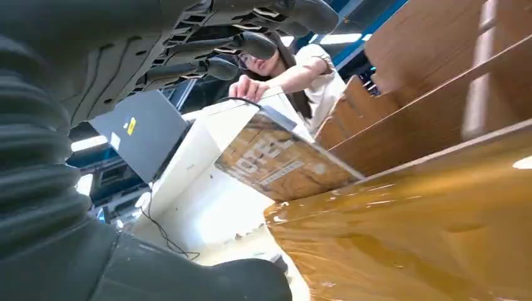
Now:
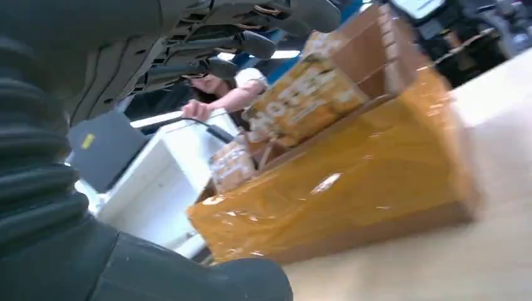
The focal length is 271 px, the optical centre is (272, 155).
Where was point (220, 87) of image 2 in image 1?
[275, 68]
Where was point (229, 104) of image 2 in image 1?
[287, 83]
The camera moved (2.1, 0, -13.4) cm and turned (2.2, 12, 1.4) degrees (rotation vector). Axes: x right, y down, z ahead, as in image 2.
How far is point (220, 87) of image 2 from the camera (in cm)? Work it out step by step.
In image 1: (275, 68)
Lens distortion: small
Corrected for the turn = (275, 68) rotated by (-2.2, -12, -1.4) degrees = (216, 78)
Parallax in y = 78 - 87 = -9 px, too small to triangulate
Depth by eye ≈ 104.2 cm
